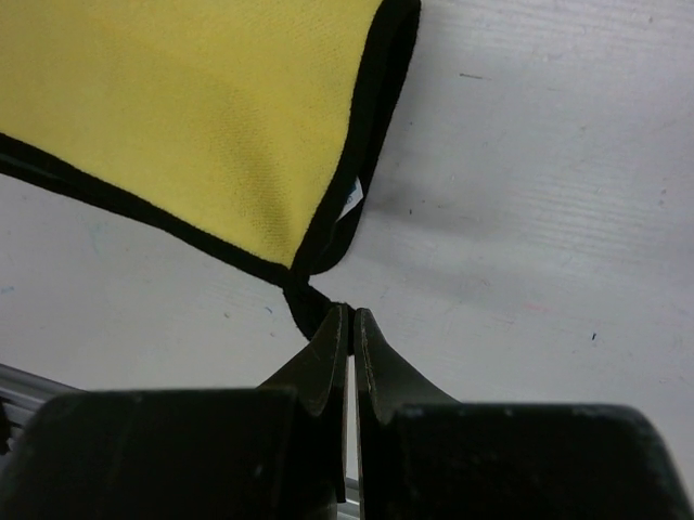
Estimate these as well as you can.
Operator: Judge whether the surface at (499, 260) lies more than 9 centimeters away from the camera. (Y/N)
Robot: Y
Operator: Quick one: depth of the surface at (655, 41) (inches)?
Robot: Roughly 6.3 inches from the viewpoint.
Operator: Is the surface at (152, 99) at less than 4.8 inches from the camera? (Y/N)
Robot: N
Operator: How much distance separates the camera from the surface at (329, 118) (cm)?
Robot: The camera is 18.4 centimeters from the surface at (329, 118).
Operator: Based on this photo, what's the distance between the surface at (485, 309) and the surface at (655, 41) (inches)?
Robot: That's roughly 5.3 inches.
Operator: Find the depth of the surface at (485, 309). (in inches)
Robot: Somewhere near 8.9 inches.
